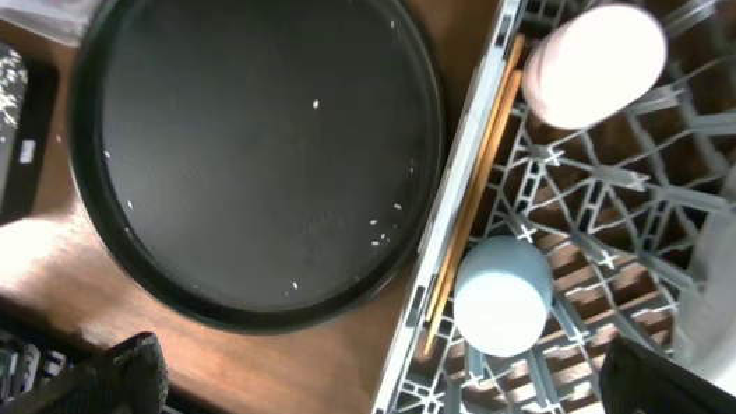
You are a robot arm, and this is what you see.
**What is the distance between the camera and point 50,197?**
47.7 cm from the camera.

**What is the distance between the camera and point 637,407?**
8.2 cm from the camera.

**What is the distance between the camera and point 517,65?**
34.6 cm from the camera.

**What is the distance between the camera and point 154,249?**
45.6 cm from the camera.

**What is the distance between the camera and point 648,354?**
8.1 cm from the camera.

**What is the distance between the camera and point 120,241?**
45.4 cm from the camera.

